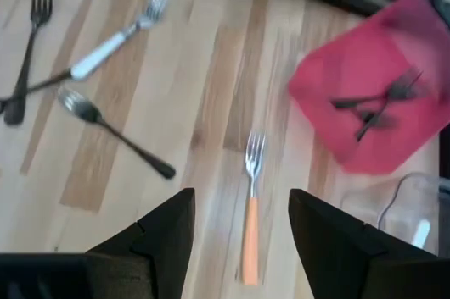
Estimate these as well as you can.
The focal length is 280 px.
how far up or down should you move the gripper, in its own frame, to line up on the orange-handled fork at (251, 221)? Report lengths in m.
Shift 0.151 metres down.
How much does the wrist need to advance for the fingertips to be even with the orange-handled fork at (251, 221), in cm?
20.6 centimetres more.
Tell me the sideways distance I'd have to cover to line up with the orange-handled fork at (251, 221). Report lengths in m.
My estimate is 0.033 metres to the right.
